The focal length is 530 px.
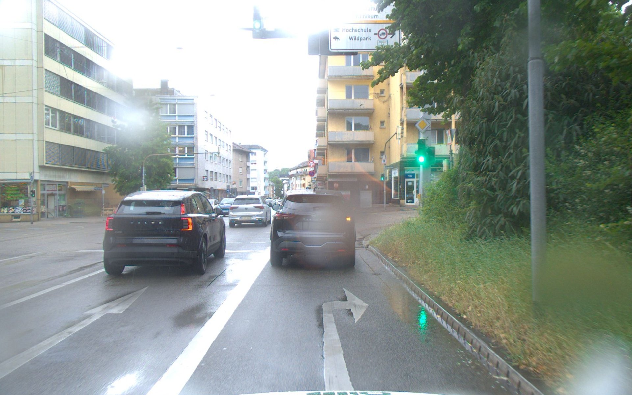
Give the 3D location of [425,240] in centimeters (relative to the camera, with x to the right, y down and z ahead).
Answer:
(229, 95, 1163)

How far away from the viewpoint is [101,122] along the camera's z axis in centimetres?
5797

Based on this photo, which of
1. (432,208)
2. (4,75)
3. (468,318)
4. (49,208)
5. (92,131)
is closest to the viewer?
(468,318)

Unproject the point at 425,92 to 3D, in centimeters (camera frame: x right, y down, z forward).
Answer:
(260, -243, 1329)

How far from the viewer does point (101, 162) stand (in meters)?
58.0

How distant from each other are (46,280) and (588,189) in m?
8.17

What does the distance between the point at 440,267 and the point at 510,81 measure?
3102 millimetres

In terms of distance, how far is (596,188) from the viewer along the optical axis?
248 inches

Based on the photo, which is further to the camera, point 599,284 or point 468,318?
point 468,318

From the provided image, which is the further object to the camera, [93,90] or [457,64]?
[93,90]

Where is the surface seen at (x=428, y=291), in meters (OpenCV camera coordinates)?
(1.60, 1.38, 7.91)

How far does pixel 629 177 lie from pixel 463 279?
2309 mm

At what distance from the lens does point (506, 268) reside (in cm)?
638

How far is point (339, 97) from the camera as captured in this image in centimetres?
5226

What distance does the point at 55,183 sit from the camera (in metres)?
48.6

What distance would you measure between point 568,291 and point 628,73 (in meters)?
2.94

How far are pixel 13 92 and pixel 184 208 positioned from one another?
4341 centimetres

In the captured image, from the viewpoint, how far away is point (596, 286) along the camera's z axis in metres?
5.05

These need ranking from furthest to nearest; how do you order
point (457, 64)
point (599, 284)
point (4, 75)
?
point (4, 75) → point (457, 64) → point (599, 284)

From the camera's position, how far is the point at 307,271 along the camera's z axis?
10456 mm

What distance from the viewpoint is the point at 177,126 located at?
7399cm

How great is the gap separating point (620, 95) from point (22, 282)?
33.4ft

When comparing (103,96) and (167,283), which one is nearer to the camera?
(167,283)
